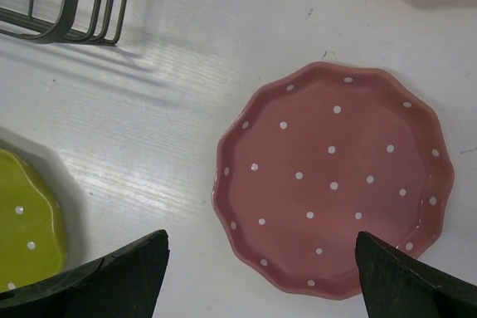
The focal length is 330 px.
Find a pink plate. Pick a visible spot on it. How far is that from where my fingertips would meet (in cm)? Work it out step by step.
Where the fingertips would meet: at (260, 238), depth ≈ 14.9 cm
Pink plate: at (333, 154), depth ≈ 27.7 cm
Ahead = object depth - fingertip depth = 27.7 - 14.9 = 12.8 cm
Right of the fingertips ≈ 5.7 cm
Down from the fingertips ≈ -5.5 cm
Distance = sqrt(ahead^2 + right^2 + down^2) = sqrt(12.8^2 + 5.7^2 + (-5.5)^2) = 15.1 cm
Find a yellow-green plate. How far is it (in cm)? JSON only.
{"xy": [31, 228], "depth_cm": 29.9}
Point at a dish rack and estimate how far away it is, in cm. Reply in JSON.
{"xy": [94, 24], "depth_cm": 26.6}
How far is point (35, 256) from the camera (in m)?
0.305
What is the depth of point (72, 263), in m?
0.314
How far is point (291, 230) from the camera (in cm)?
29.1
